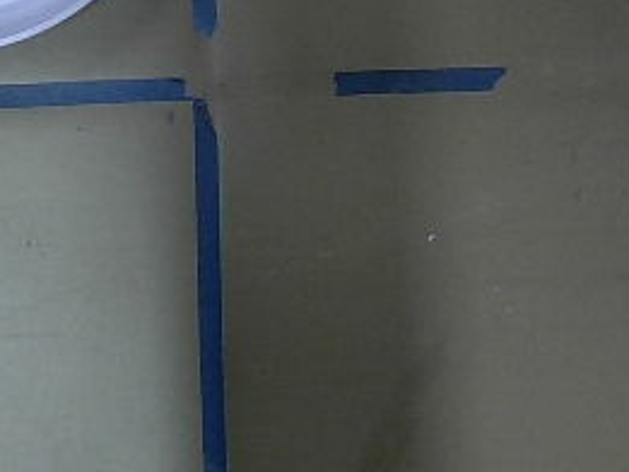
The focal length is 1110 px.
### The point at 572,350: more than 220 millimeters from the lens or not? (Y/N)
Y

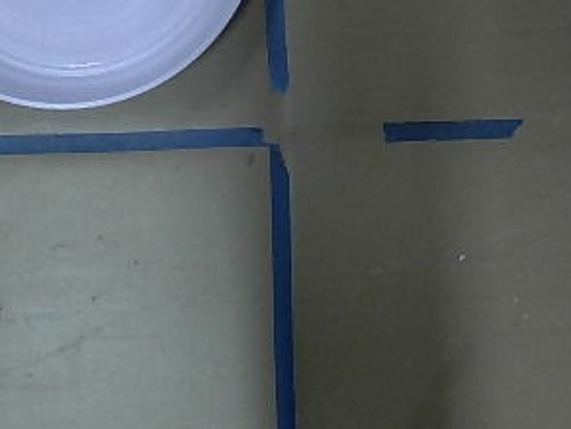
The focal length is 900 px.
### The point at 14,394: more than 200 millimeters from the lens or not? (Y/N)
Y

